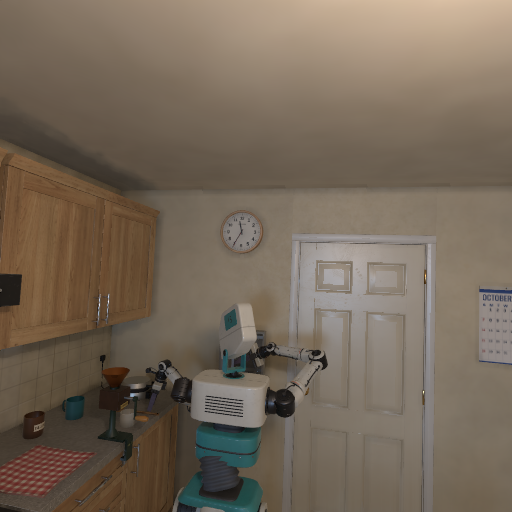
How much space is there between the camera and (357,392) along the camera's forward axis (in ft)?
6.88

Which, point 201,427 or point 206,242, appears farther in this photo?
point 206,242

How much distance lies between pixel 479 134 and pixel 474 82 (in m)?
0.42

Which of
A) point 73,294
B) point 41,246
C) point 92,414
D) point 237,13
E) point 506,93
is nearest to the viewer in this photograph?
point 237,13

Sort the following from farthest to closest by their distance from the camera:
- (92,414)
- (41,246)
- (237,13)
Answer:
(92,414)
(41,246)
(237,13)

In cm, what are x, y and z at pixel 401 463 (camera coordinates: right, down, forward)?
(89.9, 128.2, 202.2)

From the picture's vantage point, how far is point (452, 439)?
195.4cm

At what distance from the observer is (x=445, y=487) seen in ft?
6.38

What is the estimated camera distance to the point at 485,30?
779 millimetres

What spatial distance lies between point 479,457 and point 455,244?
1.26 m

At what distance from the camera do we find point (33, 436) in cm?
159.5

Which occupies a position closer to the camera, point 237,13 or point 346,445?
point 237,13

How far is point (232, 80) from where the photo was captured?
3.364 feet

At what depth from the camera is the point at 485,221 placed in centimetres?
199.3

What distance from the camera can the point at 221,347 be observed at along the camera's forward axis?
1562 millimetres

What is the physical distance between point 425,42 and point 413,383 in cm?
187.8

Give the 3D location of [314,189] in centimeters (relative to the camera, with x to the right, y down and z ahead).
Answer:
(39.7, -45.1, 222.1)

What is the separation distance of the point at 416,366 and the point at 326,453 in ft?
2.64

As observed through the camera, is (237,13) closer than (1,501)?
Yes

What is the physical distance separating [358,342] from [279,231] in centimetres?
89.4

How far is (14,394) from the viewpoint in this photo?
169.9cm

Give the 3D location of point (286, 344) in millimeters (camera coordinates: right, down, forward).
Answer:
(204, 593, 2192)

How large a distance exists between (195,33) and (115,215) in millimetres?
1357
